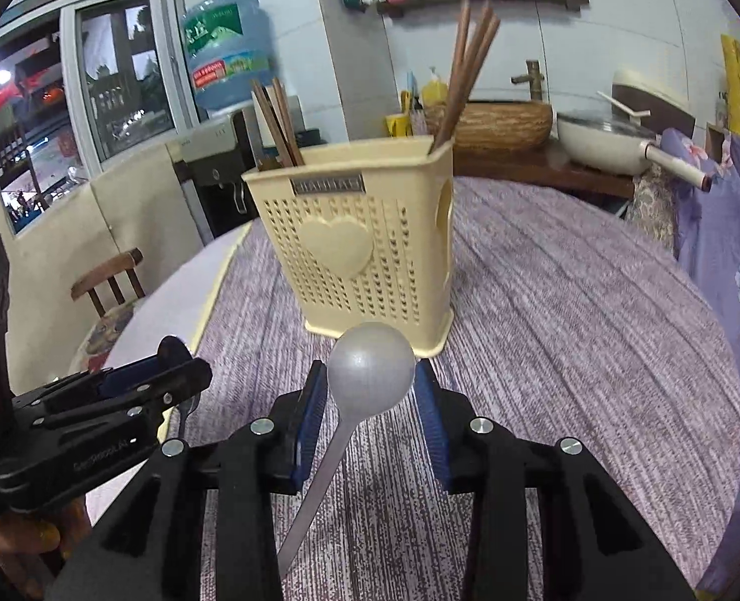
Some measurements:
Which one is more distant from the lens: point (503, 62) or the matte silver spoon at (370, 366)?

Point (503, 62)

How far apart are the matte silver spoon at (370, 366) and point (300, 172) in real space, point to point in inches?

4.8 inches

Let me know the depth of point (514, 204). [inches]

17.0 inches

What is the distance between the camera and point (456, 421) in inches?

3.2 inches

